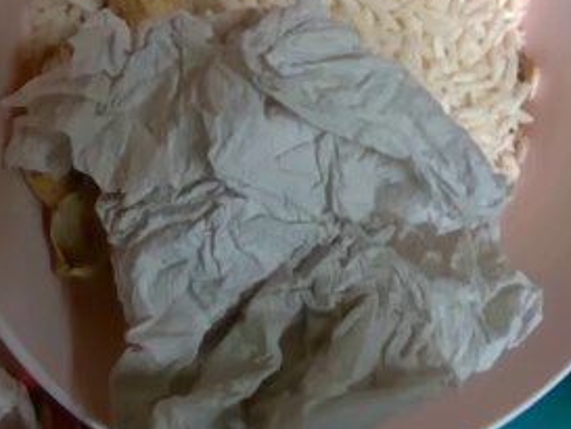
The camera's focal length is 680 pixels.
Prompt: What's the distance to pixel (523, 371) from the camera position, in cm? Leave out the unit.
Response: 12.2

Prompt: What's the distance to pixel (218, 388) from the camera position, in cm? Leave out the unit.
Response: 8.2

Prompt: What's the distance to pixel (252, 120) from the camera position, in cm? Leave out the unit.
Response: 8.3

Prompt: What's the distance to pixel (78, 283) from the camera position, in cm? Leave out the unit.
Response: 10.0

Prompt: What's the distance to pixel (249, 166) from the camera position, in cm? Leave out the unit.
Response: 8.3

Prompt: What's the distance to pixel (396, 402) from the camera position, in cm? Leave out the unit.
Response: 8.5

